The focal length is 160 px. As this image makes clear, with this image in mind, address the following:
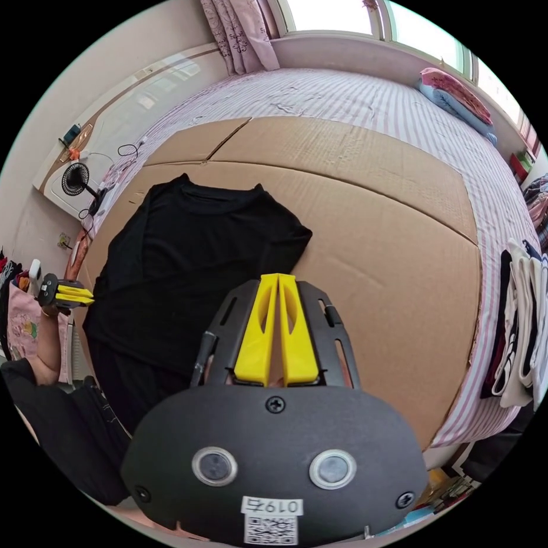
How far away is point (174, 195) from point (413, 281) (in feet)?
1.976

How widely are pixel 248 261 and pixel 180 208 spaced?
0.870 ft

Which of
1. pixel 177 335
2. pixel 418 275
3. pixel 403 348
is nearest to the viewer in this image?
pixel 403 348

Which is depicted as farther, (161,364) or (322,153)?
(322,153)

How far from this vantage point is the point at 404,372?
0.587 feet

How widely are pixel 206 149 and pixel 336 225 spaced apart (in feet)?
1.760

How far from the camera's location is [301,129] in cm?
39.2

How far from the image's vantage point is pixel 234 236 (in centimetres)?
30.5

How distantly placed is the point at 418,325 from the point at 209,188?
0.532 metres

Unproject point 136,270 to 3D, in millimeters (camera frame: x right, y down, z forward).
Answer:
(-353, -10, 337)

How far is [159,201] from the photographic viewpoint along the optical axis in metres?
0.413

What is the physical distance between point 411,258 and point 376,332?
14.6 cm

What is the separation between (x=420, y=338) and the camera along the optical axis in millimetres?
188

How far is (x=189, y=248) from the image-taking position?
0.320 metres

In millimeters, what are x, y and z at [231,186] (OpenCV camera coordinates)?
(-106, -214, 365)

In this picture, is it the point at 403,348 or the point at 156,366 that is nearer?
the point at 403,348

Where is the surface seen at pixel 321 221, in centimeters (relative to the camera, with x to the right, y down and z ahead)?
(8.7, -9.7, 28.6)

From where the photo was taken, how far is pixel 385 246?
24.7cm

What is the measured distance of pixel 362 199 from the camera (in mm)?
283

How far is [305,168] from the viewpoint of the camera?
336 mm

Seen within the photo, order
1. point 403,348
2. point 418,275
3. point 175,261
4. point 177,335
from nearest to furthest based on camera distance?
point 403,348
point 418,275
point 177,335
point 175,261

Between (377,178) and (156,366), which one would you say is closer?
(156,366)

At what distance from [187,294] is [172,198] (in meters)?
0.310
